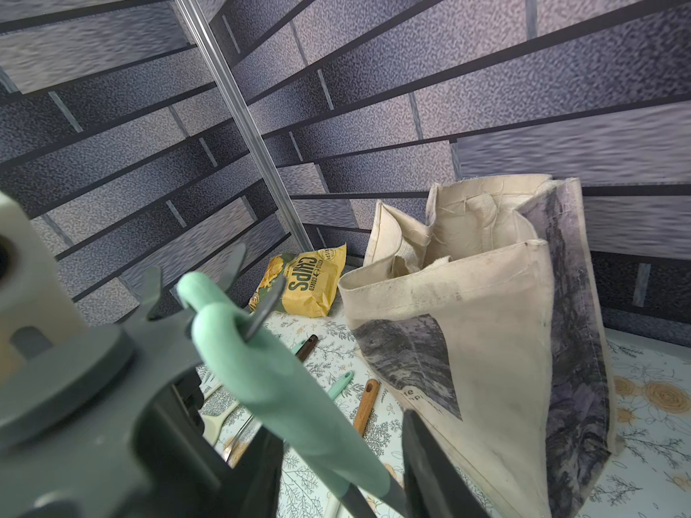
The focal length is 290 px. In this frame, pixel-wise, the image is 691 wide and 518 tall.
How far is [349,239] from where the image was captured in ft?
2.681

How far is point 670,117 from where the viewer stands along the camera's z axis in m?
0.315

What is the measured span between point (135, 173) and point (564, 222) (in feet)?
2.602

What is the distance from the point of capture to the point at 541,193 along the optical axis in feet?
0.889

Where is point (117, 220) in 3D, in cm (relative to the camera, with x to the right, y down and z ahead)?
(-51.2, -8.1, 63.6)

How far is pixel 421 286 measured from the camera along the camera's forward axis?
247 millimetres

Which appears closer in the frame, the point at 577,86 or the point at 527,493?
the point at 527,493

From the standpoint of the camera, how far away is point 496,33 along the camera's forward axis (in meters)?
0.365

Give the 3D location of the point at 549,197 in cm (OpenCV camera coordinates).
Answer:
(18.7, -5.2, 27.1)

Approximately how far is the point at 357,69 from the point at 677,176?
44.8 centimetres

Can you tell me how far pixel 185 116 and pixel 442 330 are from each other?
75.0cm

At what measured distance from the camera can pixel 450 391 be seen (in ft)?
1.078

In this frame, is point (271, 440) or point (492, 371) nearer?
point (271, 440)

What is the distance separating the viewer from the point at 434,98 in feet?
1.492

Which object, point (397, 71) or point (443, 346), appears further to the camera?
point (397, 71)

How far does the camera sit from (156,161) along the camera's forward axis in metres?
0.674

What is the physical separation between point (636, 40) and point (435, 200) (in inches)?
9.27
